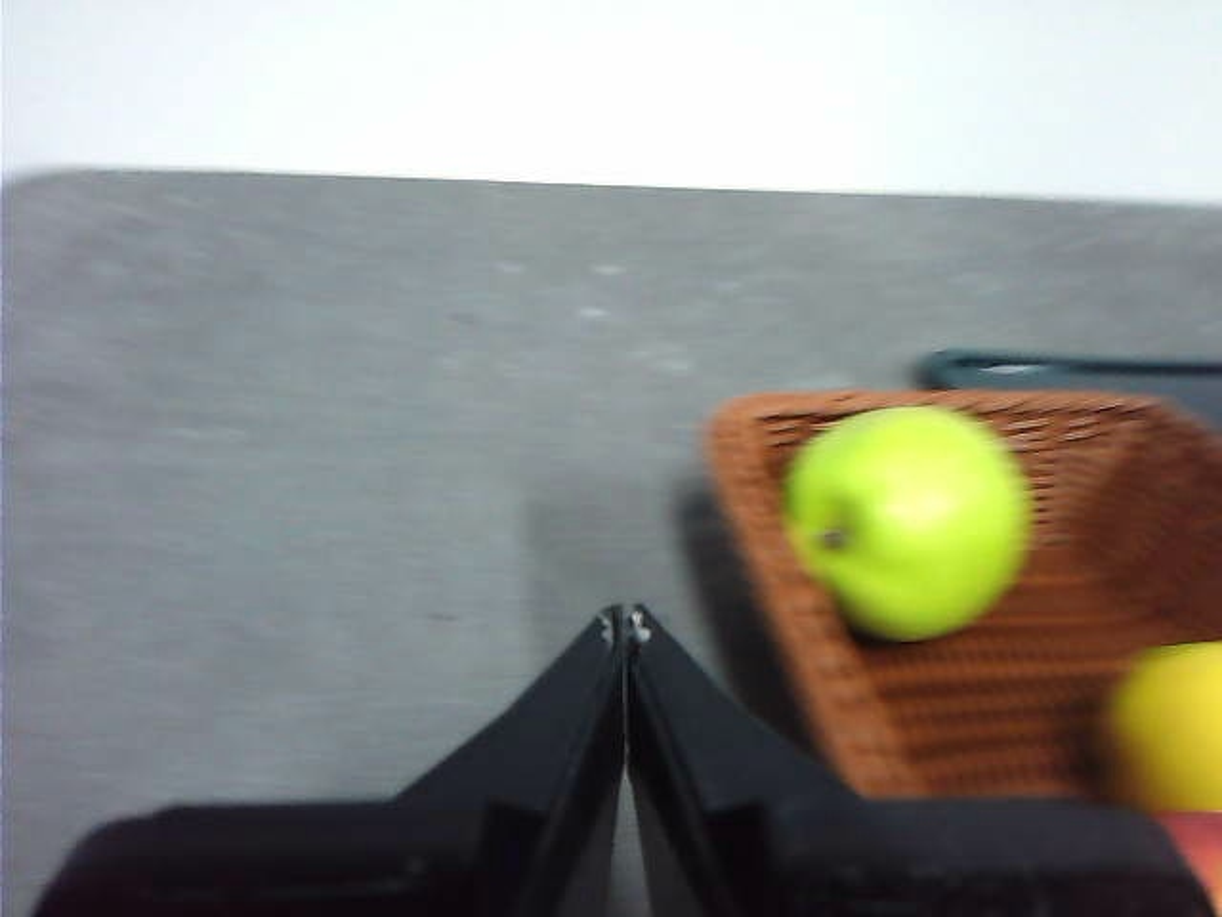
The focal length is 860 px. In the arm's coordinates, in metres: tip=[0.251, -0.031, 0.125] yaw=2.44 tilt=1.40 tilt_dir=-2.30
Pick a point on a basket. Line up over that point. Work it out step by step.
Basket: pixel (917, 709)
Spot straight below the gripper: below the image
Error right in the image ≈ 0.099 m
Error up in the image ≈ 0.085 m
Image right, in the arm's axes = (cos(yaw), sin(yaw)) = (cos(2.44), sin(2.44)) = (-0.764, 0.645)
Image up, in the arm's axes = (-sin(yaw), cos(yaw)) = (-0.645, -0.764)
Move = error right · image right + error up · image up = 0.099 · (-0.764, 0.645) + 0.085 · (-0.645, -0.764) = (-0.130, -0.001) m
Goal = tip + move = (0.251, -0.031) + (-0.130, -0.001) = (0.121, -0.032) m
Distance to move = √((-0.130)² + (-0.001)²) = 0.130 m
Already lined up (within 0.02 m)? 0.130 ≥ 0.02, so no
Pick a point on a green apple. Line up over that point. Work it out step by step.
Green apple: pixel (911, 522)
Spot straight below the gripper: below the image
Error right in the image ≈ 0.086 m
Error up in the image ≈ 0.100 m
Image right, in the arm's axes = (cos(yaw), sin(yaw)) = (cos(2.44), sin(2.44)) = (-0.764, 0.645)
Image up, in the arm's axes = (-sin(yaw), cos(yaw)) = (-0.645, -0.764)
Move = error right · image right + error up · image up = 0.086 · (-0.764, 0.645) + 0.100 · (-0.645, -0.764) = (-0.130, -0.021) m
Goal = tip + move = (0.251, -0.031) + (-0.130, -0.021) = (0.121, -0.052) m
Distance to move = √((-0.130)² + (-0.021)²) = 0.132 m
Already lined up (within 0.02 m)? 0.132 ≥ 0.02, so no
